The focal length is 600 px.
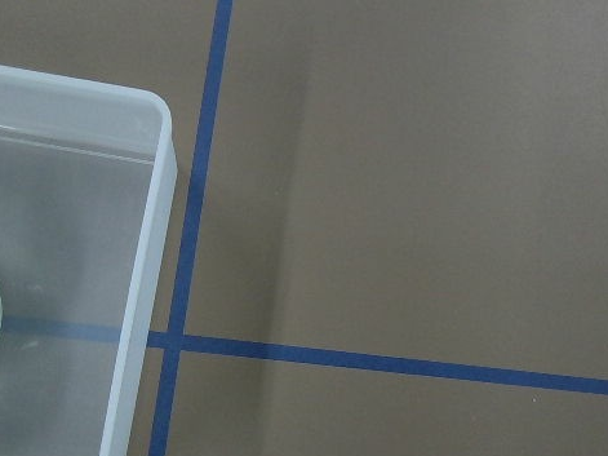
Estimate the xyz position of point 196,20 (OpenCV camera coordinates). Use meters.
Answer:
(-0.070, -0.137, 0.404)

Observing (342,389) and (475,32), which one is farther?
(475,32)

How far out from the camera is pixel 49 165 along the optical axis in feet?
1.268

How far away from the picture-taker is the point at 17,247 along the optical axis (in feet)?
1.250

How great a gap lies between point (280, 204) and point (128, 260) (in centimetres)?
10.2

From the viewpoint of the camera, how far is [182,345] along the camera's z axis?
1.259 ft

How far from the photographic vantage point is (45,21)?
1.299 ft

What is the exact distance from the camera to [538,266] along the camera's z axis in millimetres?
406

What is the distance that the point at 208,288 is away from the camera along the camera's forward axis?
388 millimetres

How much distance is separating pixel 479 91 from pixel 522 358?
188 millimetres

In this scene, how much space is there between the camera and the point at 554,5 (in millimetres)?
426

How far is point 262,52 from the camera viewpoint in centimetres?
40.5

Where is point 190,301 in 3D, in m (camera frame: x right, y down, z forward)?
(-0.072, 0.047, 0.386)

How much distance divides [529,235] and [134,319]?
266 mm

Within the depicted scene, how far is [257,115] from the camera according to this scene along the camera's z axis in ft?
1.315

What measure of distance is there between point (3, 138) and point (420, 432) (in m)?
0.323

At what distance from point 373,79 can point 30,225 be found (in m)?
0.240

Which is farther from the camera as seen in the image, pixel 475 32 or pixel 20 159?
pixel 475 32

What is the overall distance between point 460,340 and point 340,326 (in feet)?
0.270

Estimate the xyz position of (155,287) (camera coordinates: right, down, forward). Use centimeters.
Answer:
(-9.2, 3.7, 38.2)
